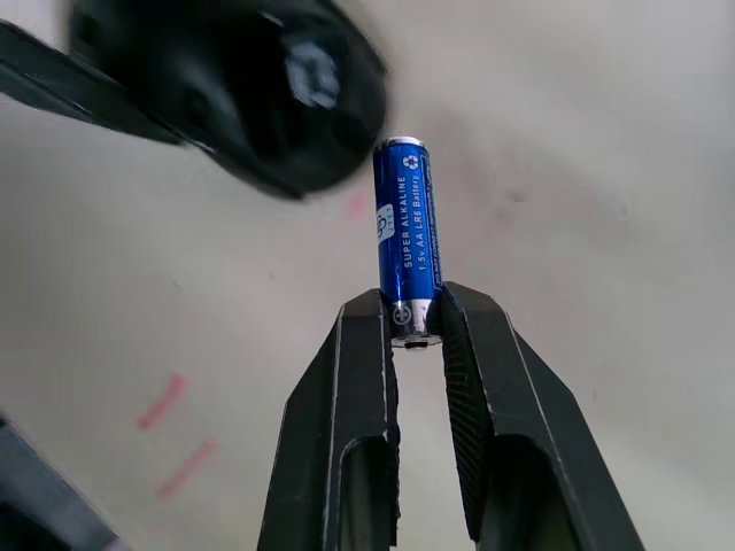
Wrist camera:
distance from camera to the surface at column 157, row 420: 15 centimeters
the surface at column 130, row 421 depth: 15 centimeters
depth to the surface at column 526, row 158: 15 centimeters
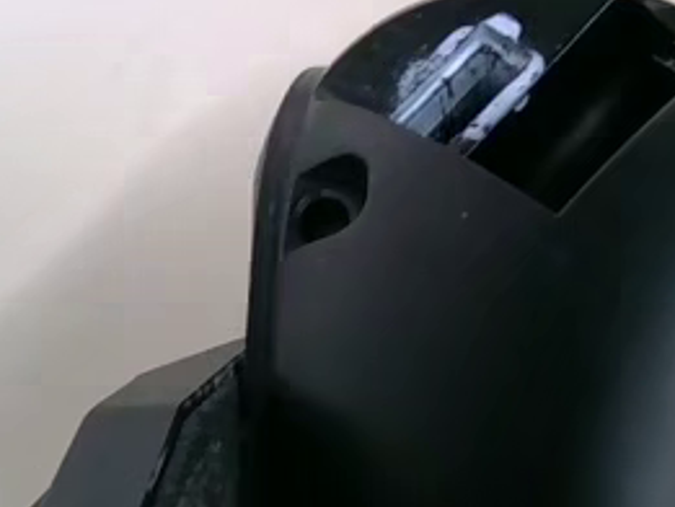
distance from camera to the surface at column 122, row 459: 7 centimeters
the surface at column 151, row 487 depth: 7 centimeters
depth to the surface at column 593, row 262: 8 centimeters
